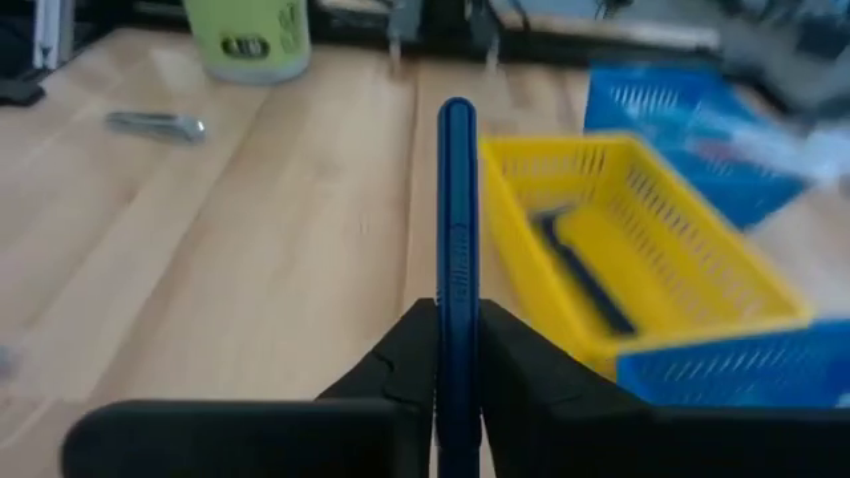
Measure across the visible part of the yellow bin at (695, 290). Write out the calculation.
Physical span ≈ 15.4 cm
Edges: (489, 138), (698, 340)
Apparent span = sqrt((698 - 489)^2 + (340 - 138)^2) = 291 px
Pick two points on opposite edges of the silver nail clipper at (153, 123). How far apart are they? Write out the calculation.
Physical span ≈ 7.7 cm
Edges: (106, 117), (205, 131)
Apparent span = sqrt((205 - 106)^2 + (131 - 117)^2) = 100 px
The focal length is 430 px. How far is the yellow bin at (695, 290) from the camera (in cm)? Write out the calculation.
Distance = focal length * physical span / apparent span = 430 * 15.4 / 291 = 22.8 cm
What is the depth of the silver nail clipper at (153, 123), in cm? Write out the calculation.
Distance = focal length * physical span / apparent span = 430 * 7.7 / 100 = 33.1 cm
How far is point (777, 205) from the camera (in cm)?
29.4
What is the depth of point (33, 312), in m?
0.218
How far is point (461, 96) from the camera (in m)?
0.422
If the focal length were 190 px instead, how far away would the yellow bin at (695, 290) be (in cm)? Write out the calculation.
Distance = focal length * physical span / apparent span = 190 * 15.4 / 291 = 10.1 cm
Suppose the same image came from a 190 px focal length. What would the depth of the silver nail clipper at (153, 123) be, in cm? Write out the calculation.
Distance = focal length * physical span / apparent span = 190 * 7.7 / 100 = 14.6 cm
